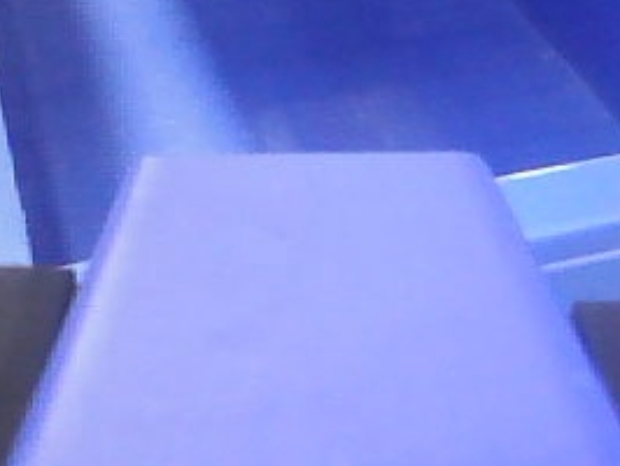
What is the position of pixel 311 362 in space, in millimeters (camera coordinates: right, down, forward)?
(0, 9, 85)

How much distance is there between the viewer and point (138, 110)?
1.936ft

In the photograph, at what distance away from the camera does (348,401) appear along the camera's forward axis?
3.19 inches

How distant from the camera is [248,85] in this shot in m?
0.611

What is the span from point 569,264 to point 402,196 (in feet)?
0.708

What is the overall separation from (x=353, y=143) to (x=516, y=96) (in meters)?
0.093

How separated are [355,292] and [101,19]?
0.579m

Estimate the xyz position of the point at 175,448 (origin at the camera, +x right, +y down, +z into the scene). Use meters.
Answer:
(-0.009, 0.014, 0.076)

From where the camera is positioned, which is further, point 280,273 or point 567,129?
point 567,129

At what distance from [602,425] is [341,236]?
0.096 ft

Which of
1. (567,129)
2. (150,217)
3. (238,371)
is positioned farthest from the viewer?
(567,129)

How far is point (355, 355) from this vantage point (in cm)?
8.6

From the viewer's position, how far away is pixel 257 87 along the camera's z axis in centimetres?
61.0

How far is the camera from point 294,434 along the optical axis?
0.078 metres

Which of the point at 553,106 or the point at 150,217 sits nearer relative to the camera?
the point at 150,217

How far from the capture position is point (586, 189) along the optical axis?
319mm

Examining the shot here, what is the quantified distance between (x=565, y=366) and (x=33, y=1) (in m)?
0.614

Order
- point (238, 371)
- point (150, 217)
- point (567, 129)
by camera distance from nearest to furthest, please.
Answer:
point (238, 371) → point (150, 217) → point (567, 129)

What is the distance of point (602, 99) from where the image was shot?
604 mm

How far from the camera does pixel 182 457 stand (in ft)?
0.247

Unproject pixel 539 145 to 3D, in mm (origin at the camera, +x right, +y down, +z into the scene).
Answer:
(115, -44, 586)
